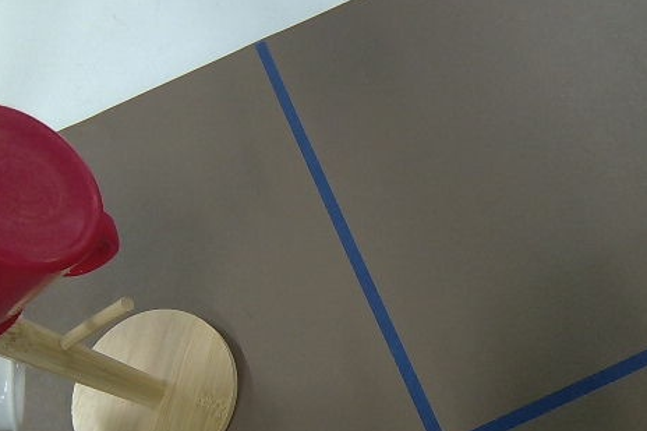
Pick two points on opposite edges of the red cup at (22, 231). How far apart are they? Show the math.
Physical size ≈ 7.3 cm
Opposite edges: (22, 113), (22, 310)
Size in the image = 310 − 113 = 197 px
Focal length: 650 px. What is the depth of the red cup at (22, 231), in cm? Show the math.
Depth = focal length × physical size / size in the image = 650 × 7.3 / 197 = 24.1 cm
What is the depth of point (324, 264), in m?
0.506
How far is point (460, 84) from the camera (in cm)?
54.5
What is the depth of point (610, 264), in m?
0.474
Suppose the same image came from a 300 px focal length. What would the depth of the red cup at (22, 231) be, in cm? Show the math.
Depth = focal length × physical size / size in the image = 300 × 7.3 / 197 = 11.1 cm
